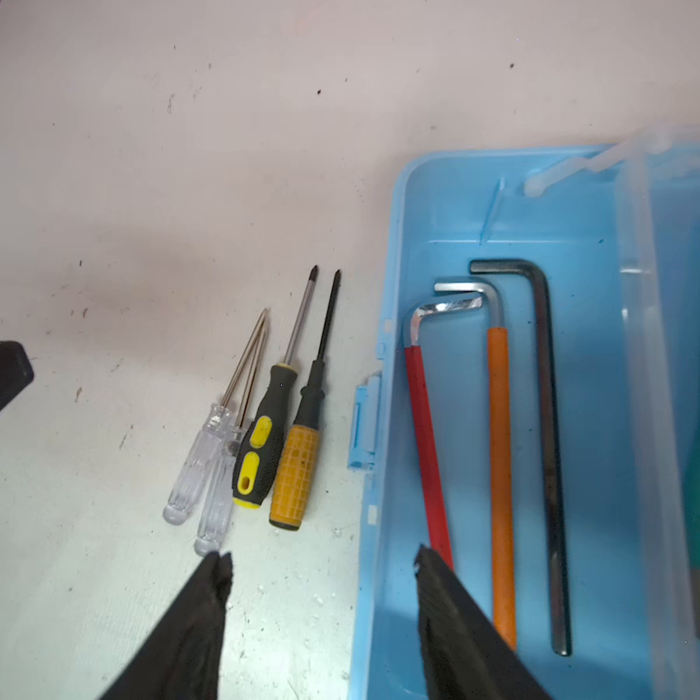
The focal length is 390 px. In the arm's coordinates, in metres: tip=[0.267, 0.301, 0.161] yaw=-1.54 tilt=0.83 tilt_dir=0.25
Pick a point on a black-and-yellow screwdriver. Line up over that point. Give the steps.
Black-and-yellow screwdriver: at (263, 438)
Spot straight below the gripper: (353, 537)
Gap right in the image ~ -0.059 m
Gap up in the image ~ 0.047 m
Image right, in the arm's axes = (cos(yaw), sin(yaw)) = (cos(-1.54), sin(-1.54)) = (0.031, -1.000)
Image up, in the arm's axes = (-sin(yaw), cos(yaw)) = (1.000, 0.031)
Move = gap right * image right + gap up * image up = -0.059 * (0.031, -1.000) + 0.047 * (1.000, 0.031) = (0.045, 0.060) m
New position = tip + move = (0.267, 0.301) + (0.045, 0.060) = (0.312, 0.361) m
Distance to move = sqrt(0.045**2 + 0.060**2) = 0.075 m
Lined up before the move (within 0.02 m)? 0.075 >= 0.02, so no
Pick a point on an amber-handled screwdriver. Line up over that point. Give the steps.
Amber-handled screwdriver: at (303, 441)
Spot straight below the gripper: (353, 537)
Gap right in the image ~ -0.036 m
Gap up in the image ~ 0.045 m
Image right, in the arm's axes = (cos(yaw), sin(yaw)) = (cos(-1.54), sin(-1.54)) = (0.031, -1.000)
Image up, in the arm's axes = (-sin(yaw), cos(yaw)) = (1.000, 0.031)
Move = gap right * image right + gap up * image up = -0.036 * (0.031, -1.000) + 0.045 * (1.000, 0.031) = (0.044, 0.037) m
New position = tip + move = (0.267, 0.301) + (0.044, 0.037) = (0.311, 0.338) m
Distance to move = sqrt(0.044**2 + 0.037**2) = 0.057 m
Lined up before the move (within 0.02 m)? 0.057 >= 0.02, so no
